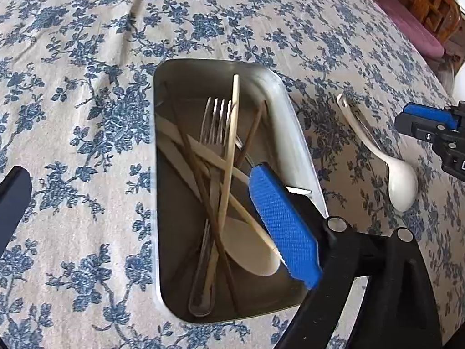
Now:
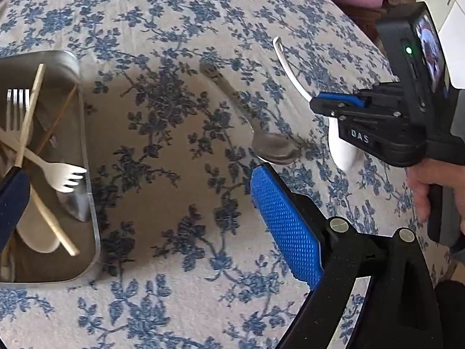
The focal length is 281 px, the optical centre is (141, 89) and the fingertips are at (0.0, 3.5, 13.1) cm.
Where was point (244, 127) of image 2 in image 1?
[380, 159]
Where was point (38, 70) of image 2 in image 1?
[234, 81]
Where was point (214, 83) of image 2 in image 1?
[356, 117]
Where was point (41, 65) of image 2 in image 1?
[236, 75]
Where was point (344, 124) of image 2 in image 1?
[453, 154]
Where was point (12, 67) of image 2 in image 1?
[201, 72]
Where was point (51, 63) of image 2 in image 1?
[243, 75]
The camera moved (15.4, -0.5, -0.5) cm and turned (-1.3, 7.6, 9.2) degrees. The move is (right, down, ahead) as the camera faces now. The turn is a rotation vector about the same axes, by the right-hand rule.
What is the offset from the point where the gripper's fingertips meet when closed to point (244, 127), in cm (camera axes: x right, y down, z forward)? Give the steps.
Same point in image 1: (380, 159)
Lens distortion: too large to triangulate
Depth: about 28.0 cm
Right of the camera: about 10.9 cm
Down from the camera: about 4.0 cm
From the fingertips = (right, down, depth) - fingertips = (10.9, 4.0, 28.0) - (0.0, 3.5, 13.1) = (10.9, 0.5, 14.9) cm
Is that point where the fingertips would close? no
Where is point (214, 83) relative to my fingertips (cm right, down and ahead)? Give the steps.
Same point in image 1: (356, 117)
Lens distortion: too large to triangulate
Depth: about 32.1 cm
Right of the camera: about 8.6 cm
Down from the camera: about -0.7 cm
From the fingertips = (right, down, depth) - fingertips = (8.6, -0.7, 32.1) - (0.0, 3.5, 13.1) = (8.6, -4.2, 19.0) cm
Is that point where the fingertips would close? no
